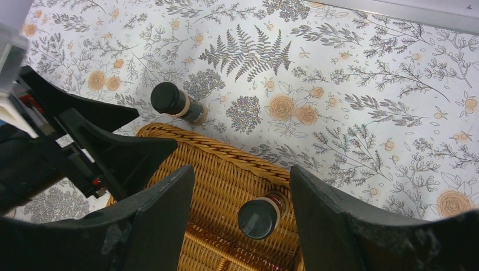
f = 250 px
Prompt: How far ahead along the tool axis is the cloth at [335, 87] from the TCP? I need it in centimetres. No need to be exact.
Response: about 21 cm

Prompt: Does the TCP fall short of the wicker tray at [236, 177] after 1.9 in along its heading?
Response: yes

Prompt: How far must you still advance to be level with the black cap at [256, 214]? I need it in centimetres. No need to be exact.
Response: about 2 cm

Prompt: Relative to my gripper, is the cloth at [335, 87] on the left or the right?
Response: right

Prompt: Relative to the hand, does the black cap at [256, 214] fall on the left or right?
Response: right

